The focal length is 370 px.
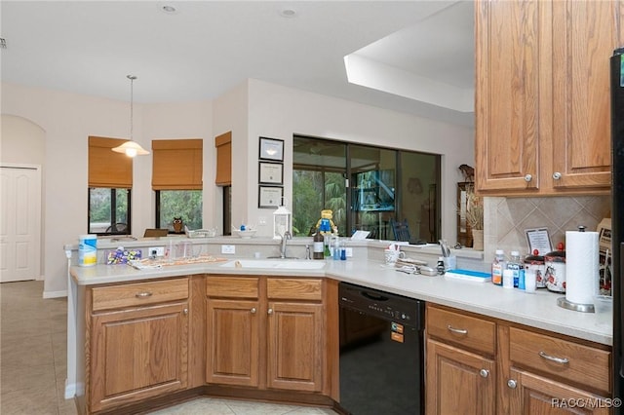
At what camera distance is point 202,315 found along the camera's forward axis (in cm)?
256

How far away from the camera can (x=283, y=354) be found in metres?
2.46

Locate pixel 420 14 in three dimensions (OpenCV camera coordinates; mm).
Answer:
(918, -1634, 3115)

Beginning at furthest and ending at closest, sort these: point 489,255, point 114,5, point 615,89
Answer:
point 114,5 > point 489,255 > point 615,89

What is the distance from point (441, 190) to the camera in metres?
6.77

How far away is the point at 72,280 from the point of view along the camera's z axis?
2572 mm

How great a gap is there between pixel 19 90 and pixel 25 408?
14.9 ft

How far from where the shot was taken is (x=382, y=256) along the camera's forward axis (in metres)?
2.93

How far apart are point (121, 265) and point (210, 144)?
3326 mm

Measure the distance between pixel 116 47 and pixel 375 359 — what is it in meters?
3.89

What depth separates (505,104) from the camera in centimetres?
185

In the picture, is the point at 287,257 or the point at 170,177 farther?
the point at 170,177

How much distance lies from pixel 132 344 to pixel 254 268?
88 centimetres

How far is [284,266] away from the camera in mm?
2799

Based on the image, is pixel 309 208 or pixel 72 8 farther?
pixel 309 208

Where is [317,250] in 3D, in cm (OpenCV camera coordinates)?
(4, 35, 300)

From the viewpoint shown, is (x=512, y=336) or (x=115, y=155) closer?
(x=512, y=336)

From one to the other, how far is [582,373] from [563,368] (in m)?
0.06

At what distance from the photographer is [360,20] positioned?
128 inches

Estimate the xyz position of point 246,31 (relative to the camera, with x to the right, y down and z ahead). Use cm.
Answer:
(-62, -165, 346)

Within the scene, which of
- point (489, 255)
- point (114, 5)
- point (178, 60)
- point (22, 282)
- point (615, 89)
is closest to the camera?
point (615, 89)

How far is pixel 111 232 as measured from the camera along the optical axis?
19.4 ft

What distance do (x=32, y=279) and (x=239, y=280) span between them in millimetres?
6577
